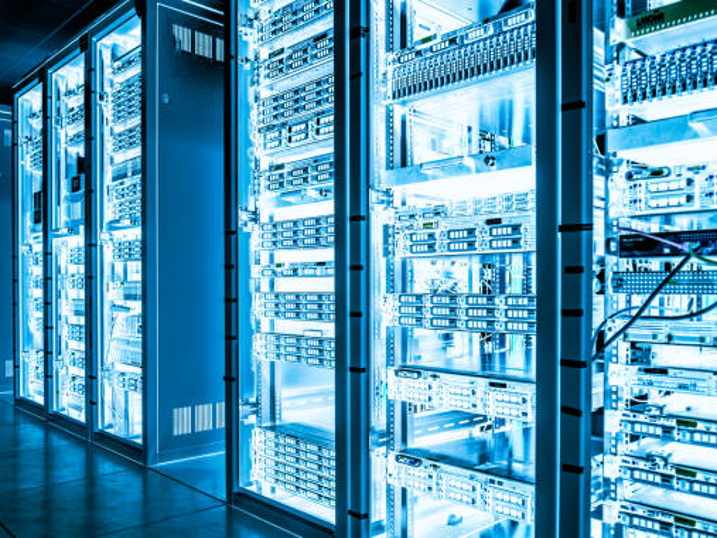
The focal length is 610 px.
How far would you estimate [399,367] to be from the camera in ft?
7.61

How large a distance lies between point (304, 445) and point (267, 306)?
2.27ft

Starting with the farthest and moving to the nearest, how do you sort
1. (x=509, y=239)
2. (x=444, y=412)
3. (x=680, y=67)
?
(x=444, y=412)
(x=509, y=239)
(x=680, y=67)

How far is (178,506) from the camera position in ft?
10.5

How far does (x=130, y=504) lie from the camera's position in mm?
3211

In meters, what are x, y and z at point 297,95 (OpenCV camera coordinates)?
(-0.28, -0.80, 2.83)

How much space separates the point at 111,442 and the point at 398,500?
2.70 metres

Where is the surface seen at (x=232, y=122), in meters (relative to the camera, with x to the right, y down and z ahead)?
(-0.64, -0.74, 3.11)

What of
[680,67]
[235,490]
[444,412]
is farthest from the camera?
[235,490]

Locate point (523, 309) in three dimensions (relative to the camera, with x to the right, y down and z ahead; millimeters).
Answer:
(527, 128, 1922)

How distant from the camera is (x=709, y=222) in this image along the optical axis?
5.63 ft

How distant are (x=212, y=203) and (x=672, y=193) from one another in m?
3.15

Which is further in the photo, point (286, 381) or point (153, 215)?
point (153, 215)

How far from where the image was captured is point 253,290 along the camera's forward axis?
10.2ft

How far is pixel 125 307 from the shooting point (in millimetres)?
4256

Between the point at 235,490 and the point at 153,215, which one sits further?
the point at 153,215

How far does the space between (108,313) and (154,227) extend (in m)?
1.00

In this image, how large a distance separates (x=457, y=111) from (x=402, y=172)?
393 mm

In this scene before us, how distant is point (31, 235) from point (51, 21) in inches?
77.6

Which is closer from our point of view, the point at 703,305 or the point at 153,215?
the point at 703,305

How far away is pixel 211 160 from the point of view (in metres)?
4.18

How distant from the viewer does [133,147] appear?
416 centimetres

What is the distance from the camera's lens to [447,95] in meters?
2.19
